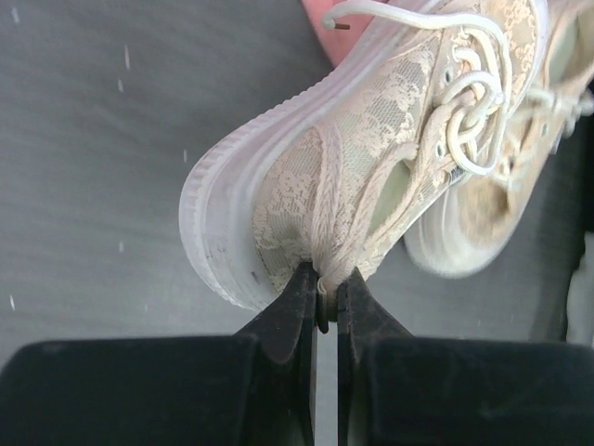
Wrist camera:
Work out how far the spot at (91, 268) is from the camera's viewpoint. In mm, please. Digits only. 271
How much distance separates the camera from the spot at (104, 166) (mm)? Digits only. 262
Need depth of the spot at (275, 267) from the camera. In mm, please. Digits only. 140
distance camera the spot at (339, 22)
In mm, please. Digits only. 281
